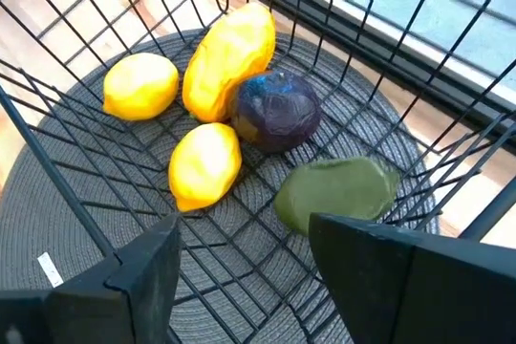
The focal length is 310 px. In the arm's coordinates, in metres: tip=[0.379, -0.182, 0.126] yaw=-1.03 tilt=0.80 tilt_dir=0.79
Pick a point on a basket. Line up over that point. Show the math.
Basket: at (262, 288)
Going straight down, the gripper lands at: (276, 267)
Error right in the image ≈ -0.011 m
Error up in the image ≈ -0.014 m
Image right, in the arm's axes = (cos(yaw), sin(yaw)) = (cos(-1.03), sin(-1.03)) = (0.515, -0.857)
Image up, in the arm's axes = (-sin(yaw), cos(yaw)) = (0.857, 0.515)
Move = error right * image right + error up * image up = -0.011 * (0.515, -0.857) + (-0.014) * (0.857, 0.515) = (-0.018, 0.002) m
Goal = tip + move = (0.379, -0.182) + (-0.018, 0.002) = (0.361, -0.180) m
Distance to move = sqrt((-0.018)^2 + 0.002^2) = 0.018 m
Lined up to begin with (within 0.02 m)? 0.018 < 0.02, so yes
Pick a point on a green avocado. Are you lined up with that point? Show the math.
Green avocado: at (338, 186)
Going straight down, the gripper lands at: (276, 267)
Error right in the image ≈ 0.044 m
Error up in the image ≈ 0.041 m
Image right, in the arm's axes = (cos(yaw), sin(yaw)) = (cos(-1.03), sin(-1.03)) = (0.515, -0.857)
Image up, in the arm's axes = (-sin(yaw), cos(yaw)) = (0.857, 0.515)
Move = error right * image right + error up * image up = 0.044 * (0.515, -0.857) + 0.041 * (0.857, 0.515) = (0.058, -0.017) m
Goal = tip + move = (0.379, -0.182) + (0.058, -0.017) = (0.437, -0.199) m
Distance to move = sqrt(0.058^2 + (-0.017)^2) = 0.060 m
Lined up (within 0.02 m)? 0.060 >= 0.02, so no
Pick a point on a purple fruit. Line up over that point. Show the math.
Purple fruit: at (274, 103)
Going straight down, the gripper lands at: (276, 267)
Error right in the image ≈ 0.010 m
Error up in the image ≈ 0.098 m
Image right, in the arm's axes = (cos(yaw), sin(yaw)) = (cos(-1.03), sin(-1.03)) = (0.515, -0.857)
Image up, in the arm's axes = (-sin(yaw), cos(yaw)) = (0.857, 0.515)
Move = error right * image right + error up * image up = 0.010 * (0.515, -0.857) + 0.098 * (0.857, 0.515) = (0.089, 0.042) m
Goal = tip + move = (0.379, -0.182) + (0.089, 0.042) = (0.468, -0.140) m
Distance to move = sqrt(0.089^2 + 0.042^2) = 0.098 m
Lined up to begin with (within 0.02 m)? 0.098 >= 0.02, so no
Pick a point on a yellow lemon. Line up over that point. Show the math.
Yellow lemon: at (206, 156)
Going straight down, the gripper lands at: (276, 267)
Error right in the image ≈ -0.040 m
Error up in the image ≈ 0.071 m
Image right, in the arm's axes = (cos(yaw), sin(yaw)) = (cos(-1.03), sin(-1.03)) = (0.515, -0.857)
Image up, in the arm's axes = (-sin(yaw), cos(yaw)) = (0.857, 0.515)
Move = error right * image right + error up * image up = -0.040 * (0.515, -0.857) + 0.071 * (0.857, 0.515) = (0.040, 0.071) m
Goal = tip + move = (0.379, -0.182) + (0.040, 0.071) = (0.419, -0.111) m
Distance to move = sqrt(0.040^2 + 0.071^2) = 0.081 m
Lined up to begin with (within 0.02 m)? 0.081 >= 0.02, so no
